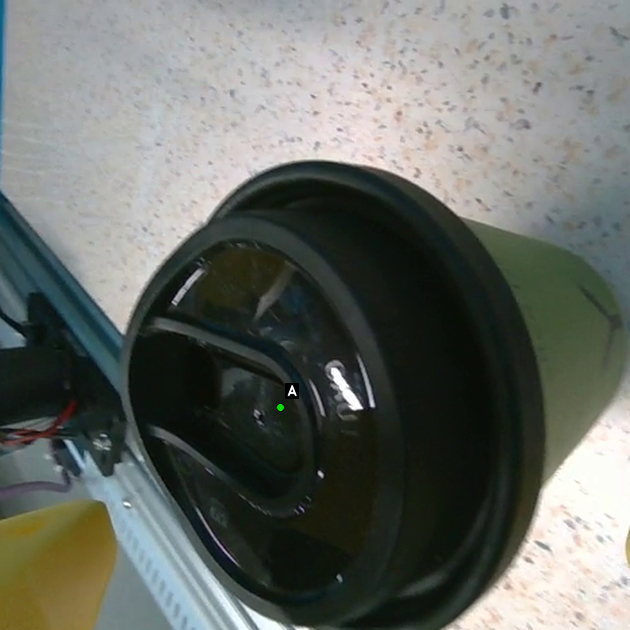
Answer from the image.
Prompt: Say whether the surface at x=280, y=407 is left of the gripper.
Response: Yes

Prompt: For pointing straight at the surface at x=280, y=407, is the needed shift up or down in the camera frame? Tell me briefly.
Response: Move up in the image.

